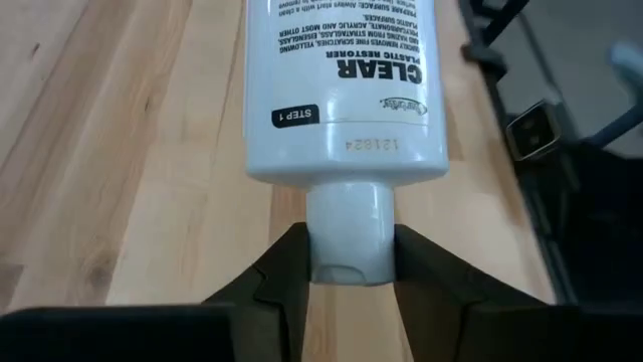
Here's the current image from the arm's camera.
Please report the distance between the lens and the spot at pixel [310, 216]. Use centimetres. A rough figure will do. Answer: 10 centimetres
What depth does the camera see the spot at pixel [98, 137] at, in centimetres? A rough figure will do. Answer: 22 centimetres
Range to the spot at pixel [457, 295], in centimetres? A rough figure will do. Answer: 6 centimetres
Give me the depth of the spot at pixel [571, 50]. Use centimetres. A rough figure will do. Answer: 239 centimetres
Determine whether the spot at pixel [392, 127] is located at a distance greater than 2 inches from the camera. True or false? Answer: True
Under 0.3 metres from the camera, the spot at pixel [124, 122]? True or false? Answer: True
